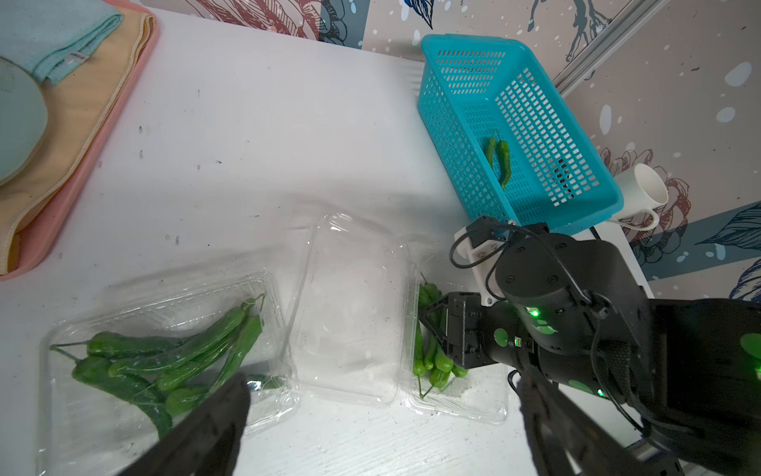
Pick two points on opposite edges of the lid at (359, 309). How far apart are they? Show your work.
Real size ≈ 13.7 cm
Opposite edges: (299, 300), (403, 317)
Size in the image = √((403 − 299)² + (317 − 300)²) = 105 px
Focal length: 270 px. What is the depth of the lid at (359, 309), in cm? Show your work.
Distance = focal length × real size ÷ size in the image = 270 × 13.7 ÷ 105 = 35.2 cm
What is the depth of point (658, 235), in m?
0.579
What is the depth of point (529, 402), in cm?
8.9
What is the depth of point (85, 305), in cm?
26.2
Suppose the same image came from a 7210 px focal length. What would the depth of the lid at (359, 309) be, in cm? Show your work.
Distance = focal length × real size ÷ size in the image = 7210 × 13.7 ÷ 105 = 940.7 cm
